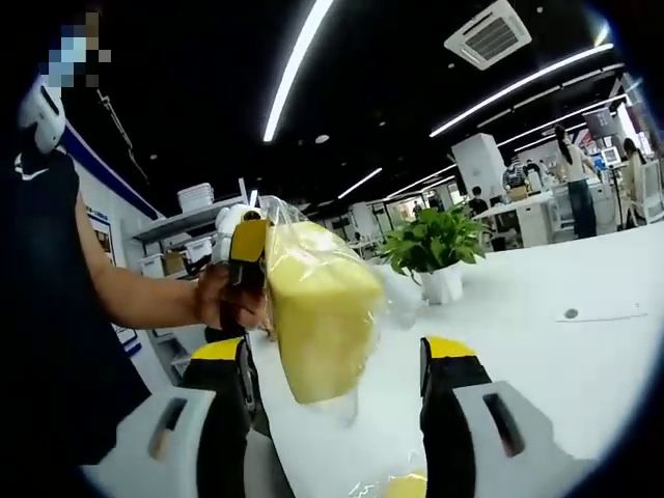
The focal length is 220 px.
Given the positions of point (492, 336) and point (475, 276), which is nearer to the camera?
point (492, 336)

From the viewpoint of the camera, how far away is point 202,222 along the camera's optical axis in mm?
2212

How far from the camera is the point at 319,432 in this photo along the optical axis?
29.0 cm

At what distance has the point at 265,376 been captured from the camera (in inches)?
22.05

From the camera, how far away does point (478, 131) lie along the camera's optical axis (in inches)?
160.49

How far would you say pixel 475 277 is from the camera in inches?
28.98

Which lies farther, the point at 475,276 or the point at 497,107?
the point at 497,107

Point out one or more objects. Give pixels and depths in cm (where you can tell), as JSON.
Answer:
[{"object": "small block", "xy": [399, 486]}, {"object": "large block", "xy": [320, 312], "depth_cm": 6.8}, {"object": "white table", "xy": [540, 341]}, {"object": "potted plant", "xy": [435, 249], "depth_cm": 57.6}]

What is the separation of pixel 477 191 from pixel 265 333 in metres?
4.74

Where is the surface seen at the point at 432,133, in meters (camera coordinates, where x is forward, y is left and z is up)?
(3.761, -2.032, 2.310)

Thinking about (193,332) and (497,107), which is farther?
(497,107)

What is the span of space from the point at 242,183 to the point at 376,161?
11.667 ft

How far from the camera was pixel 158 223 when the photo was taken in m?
1.70

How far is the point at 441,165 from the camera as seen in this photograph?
519.1 cm

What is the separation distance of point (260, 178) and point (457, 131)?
4.56 m

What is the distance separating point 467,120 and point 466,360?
17.471 feet

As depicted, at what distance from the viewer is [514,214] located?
245.7 cm

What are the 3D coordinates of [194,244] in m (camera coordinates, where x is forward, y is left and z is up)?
(1.813, 1.347, 0.007)
